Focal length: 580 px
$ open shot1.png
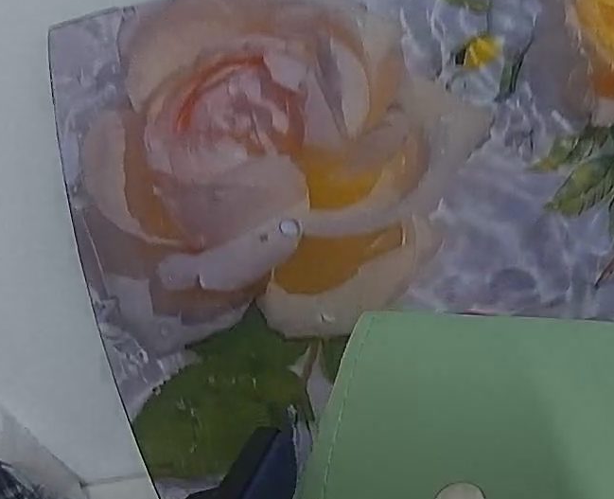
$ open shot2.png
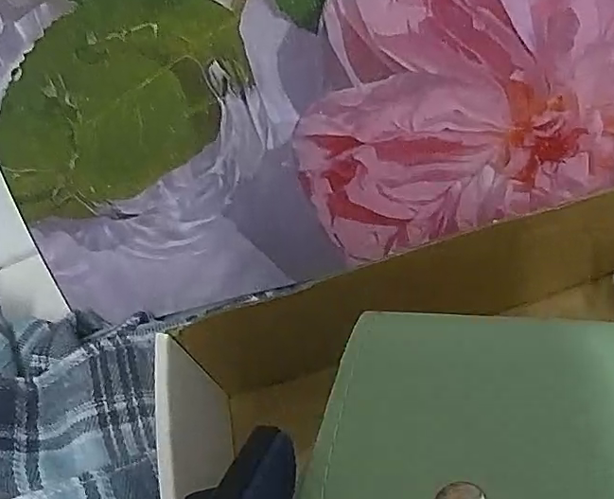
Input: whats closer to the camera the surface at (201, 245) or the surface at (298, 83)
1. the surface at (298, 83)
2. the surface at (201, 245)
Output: 1
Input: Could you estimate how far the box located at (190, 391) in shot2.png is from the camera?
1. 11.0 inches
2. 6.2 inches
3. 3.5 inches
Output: 2
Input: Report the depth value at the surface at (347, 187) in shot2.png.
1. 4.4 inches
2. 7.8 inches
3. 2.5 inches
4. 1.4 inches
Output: 2
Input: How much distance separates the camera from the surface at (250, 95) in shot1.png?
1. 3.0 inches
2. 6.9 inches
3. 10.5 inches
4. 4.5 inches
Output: 3
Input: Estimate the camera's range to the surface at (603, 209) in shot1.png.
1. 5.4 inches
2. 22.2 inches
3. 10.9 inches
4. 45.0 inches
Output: 3
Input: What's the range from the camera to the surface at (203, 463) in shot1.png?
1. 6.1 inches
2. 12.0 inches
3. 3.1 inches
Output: 2
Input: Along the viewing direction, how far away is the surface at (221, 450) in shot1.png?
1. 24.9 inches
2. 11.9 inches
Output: 2
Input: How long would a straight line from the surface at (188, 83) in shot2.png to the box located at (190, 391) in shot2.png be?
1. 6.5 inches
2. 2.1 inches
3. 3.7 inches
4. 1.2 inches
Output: 3
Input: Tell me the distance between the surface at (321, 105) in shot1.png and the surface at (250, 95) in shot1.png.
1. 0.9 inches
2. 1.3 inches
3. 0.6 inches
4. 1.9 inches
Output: 2
